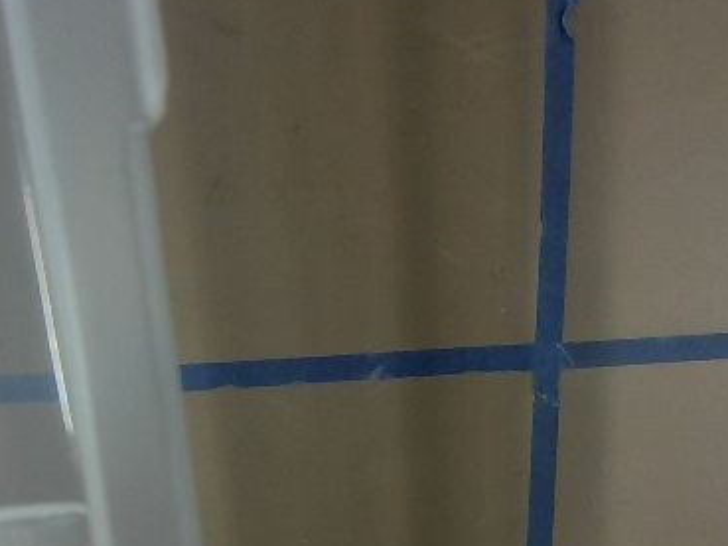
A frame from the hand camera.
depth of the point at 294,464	32.7 centimetres
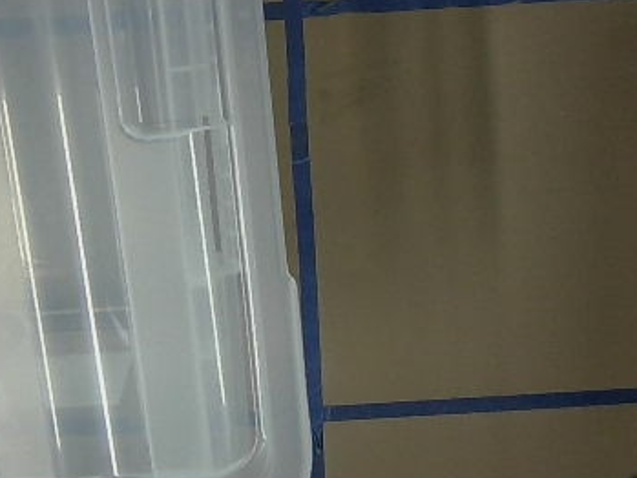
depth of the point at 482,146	48.1 centimetres
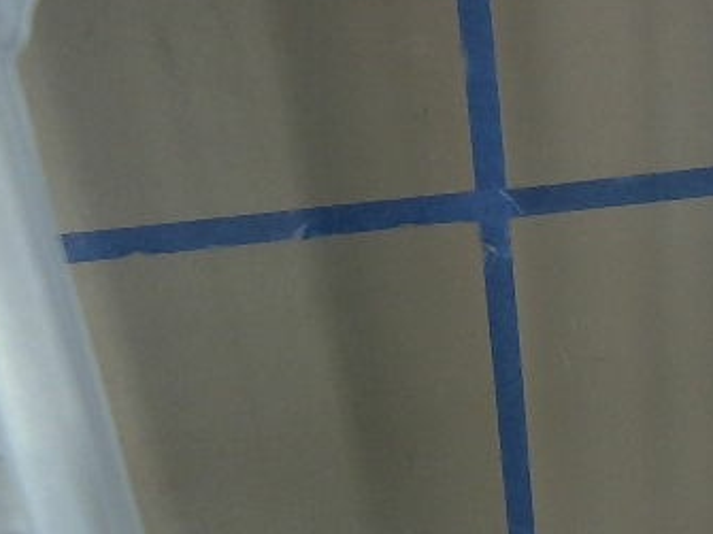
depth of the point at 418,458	35.5 centimetres
